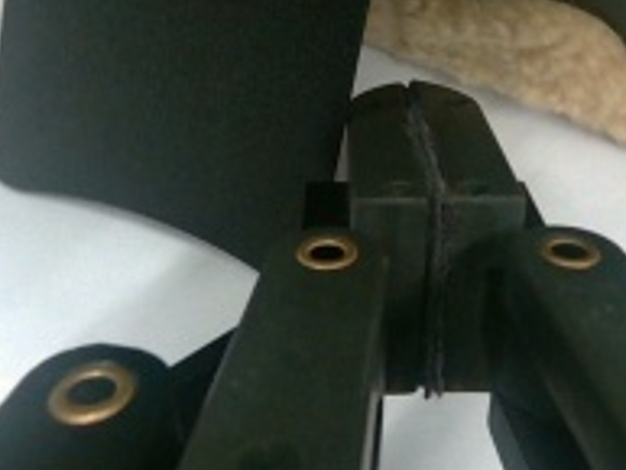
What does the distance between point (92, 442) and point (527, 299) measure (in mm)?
44

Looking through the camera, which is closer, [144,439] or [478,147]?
[144,439]

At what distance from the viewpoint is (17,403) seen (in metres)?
0.063

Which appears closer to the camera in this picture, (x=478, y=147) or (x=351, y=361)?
(x=351, y=361)

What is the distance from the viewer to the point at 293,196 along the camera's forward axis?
0.409 feet

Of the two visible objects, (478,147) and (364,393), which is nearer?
(364,393)

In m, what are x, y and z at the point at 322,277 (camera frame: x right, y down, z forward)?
(0.001, 0.004, 0.076)

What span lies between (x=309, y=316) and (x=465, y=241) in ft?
0.087

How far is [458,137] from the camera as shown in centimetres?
10.0

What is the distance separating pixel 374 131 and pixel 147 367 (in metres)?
0.051

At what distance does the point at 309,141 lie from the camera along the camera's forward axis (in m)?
0.117

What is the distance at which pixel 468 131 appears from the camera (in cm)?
10.2

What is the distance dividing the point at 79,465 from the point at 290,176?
0.236 feet

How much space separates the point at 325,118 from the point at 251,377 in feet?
0.197

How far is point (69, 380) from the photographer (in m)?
0.066

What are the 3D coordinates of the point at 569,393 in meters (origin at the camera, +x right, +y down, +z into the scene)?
(0.024, 0.014, 0.064)

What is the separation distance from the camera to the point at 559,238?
80 mm

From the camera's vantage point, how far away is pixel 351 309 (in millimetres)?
71

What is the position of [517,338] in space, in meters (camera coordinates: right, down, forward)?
(0.023, 0.012, 0.079)

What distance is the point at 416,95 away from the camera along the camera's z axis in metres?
0.120
